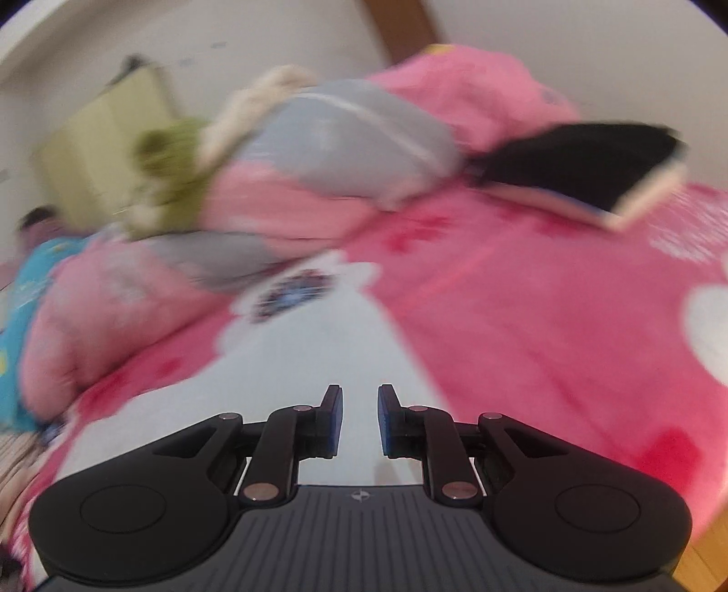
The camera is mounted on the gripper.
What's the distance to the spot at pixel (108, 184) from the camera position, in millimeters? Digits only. 1625
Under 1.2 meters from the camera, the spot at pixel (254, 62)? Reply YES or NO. NO
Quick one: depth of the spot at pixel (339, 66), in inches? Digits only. 84.1
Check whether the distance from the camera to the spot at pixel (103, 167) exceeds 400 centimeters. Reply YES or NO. NO
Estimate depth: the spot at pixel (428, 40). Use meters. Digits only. 1.566
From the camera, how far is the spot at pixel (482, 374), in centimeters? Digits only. 23.4
